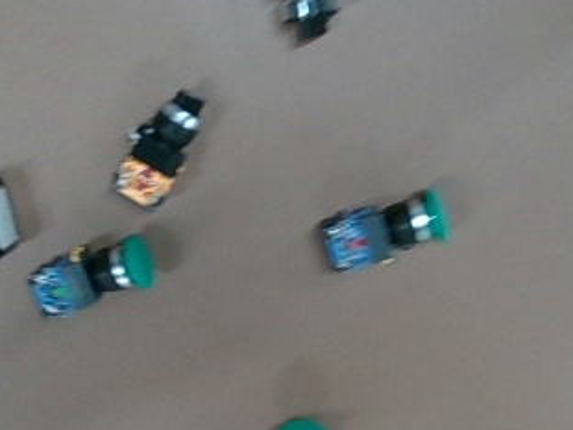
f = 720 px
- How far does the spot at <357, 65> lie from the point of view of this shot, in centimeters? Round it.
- roughly 47 cm
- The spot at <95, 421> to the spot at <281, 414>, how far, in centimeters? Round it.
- roughly 14 cm
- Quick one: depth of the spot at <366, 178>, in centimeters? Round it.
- roughly 49 cm
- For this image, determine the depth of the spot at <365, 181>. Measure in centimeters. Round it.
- roughly 49 cm
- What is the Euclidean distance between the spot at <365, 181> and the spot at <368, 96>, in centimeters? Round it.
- roughly 6 cm
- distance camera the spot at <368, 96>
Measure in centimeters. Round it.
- roughly 48 cm
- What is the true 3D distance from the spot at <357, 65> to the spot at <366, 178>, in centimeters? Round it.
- roughly 7 cm
